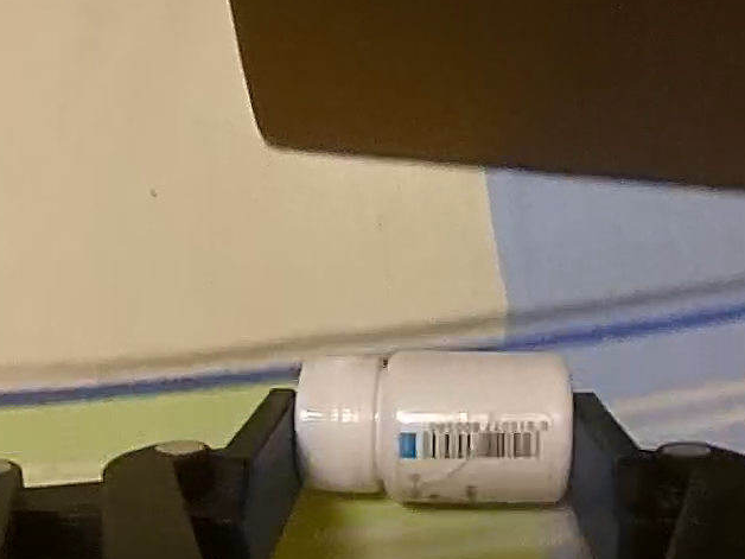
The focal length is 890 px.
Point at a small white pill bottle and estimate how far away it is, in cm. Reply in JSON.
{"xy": [430, 426], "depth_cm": 13.6}
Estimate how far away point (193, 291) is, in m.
0.18
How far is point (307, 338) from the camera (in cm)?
17.5
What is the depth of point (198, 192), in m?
0.19
